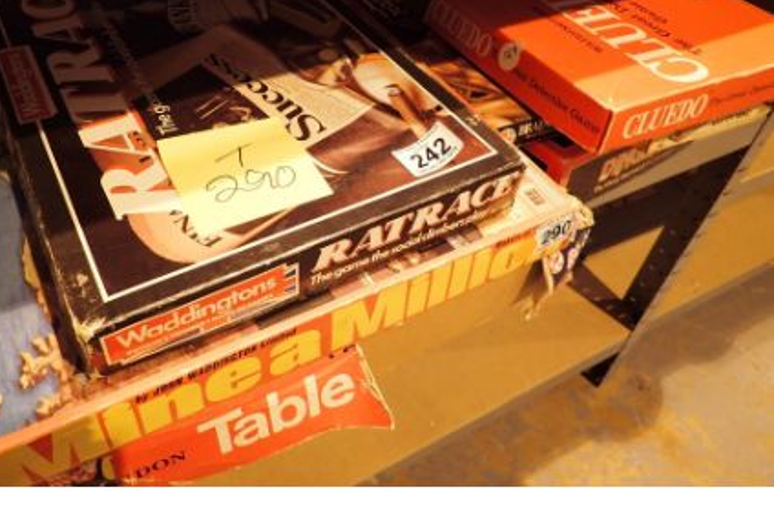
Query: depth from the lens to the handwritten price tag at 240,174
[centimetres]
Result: I'd say 45.8 cm.
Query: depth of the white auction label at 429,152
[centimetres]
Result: I'd say 48.1 cm.
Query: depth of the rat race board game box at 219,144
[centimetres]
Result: I'd say 47.1 cm.
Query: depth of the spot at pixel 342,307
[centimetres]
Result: I'd say 46.8 cm.
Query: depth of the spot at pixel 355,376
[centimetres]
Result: I'd say 51.8 cm.
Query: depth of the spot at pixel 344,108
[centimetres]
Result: I'd say 51.0 cm.
